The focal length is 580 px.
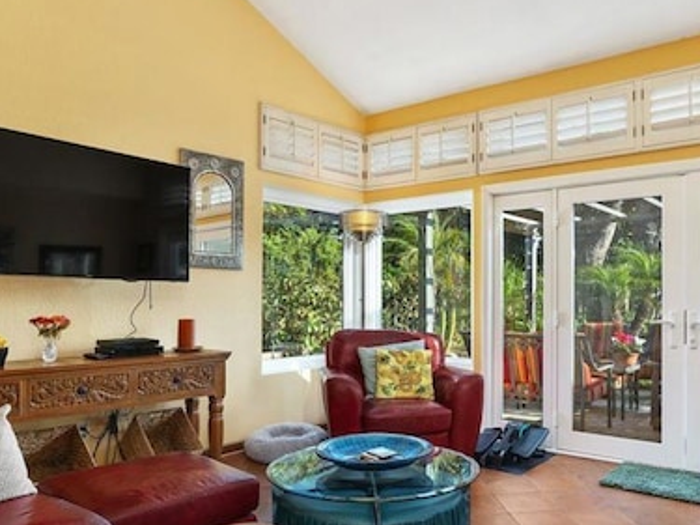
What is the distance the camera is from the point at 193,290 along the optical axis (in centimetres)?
411

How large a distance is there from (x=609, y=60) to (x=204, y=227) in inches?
120

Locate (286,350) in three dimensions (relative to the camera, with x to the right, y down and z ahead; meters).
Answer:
(-0.51, 0.73, 4.76)

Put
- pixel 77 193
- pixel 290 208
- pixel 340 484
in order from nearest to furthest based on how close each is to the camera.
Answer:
pixel 340 484, pixel 77 193, pixel 290 208

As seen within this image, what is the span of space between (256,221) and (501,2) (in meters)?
2.27

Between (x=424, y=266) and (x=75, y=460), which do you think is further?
(x=424, y=266)

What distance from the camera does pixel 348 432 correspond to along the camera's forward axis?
3555mm

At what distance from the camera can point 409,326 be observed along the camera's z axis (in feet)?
17.0

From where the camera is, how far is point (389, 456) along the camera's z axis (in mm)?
2316

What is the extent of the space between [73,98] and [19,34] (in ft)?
1.25

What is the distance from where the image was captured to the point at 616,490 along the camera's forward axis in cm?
322

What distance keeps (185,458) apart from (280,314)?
7.43ft

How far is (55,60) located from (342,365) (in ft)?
8.32

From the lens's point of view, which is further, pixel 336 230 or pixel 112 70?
pixel 336 230

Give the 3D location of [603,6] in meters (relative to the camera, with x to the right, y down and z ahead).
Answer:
(1.60, -1.59, 3.63)

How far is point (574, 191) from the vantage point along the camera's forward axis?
4.16 metres

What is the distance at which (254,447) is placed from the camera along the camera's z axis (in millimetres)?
3909

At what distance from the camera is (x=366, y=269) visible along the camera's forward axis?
17.5 ft

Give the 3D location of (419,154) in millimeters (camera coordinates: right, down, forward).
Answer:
(607, -910, 4990)

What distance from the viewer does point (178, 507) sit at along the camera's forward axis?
206 cm

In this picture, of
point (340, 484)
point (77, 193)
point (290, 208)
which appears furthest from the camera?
point (290, 208)

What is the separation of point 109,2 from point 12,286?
1.80m

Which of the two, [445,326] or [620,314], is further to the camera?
[445,326]
